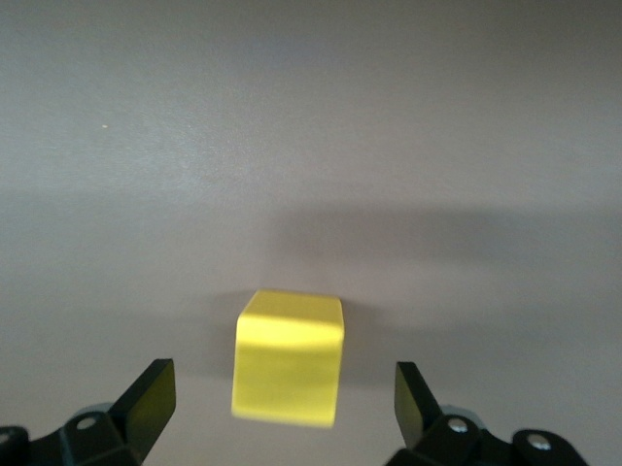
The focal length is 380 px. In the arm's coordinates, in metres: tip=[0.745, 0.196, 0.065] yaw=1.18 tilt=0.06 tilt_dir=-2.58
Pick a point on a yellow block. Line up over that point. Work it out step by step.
Yellow block: at (289, 357)
Spot straight below the gripper: (289, 366)
Gap right in the picture ≈ -0.001 m
Gap up in the picture ≈ 0.004 m
Picture right, in the arm's axes = (cos(yaw), sin(yaw)) = (cos(1.18), sin(1.18)) = (0.381, 0.925)
Picture up, in the arm's axes = (-sin(yaw), cos(yaw)) = (-0.925, 0.381)
Move = gap right * picture right + gap up * picture up = -0.001 * (0.381, 0.925) + 0.004 * (-0.925, 0.381) = (-0.004, 0.001) m
Goal = tip + move = (0.745, 0.196) + (-0.004, 0.001) = (0.741, 0.197) m
Length of the move = sqrt((-0.004)^2 + 0.001^2) = 0.004 m
Lined up before moving (within 0.02 m)? 0.004 < 0.02, so yes
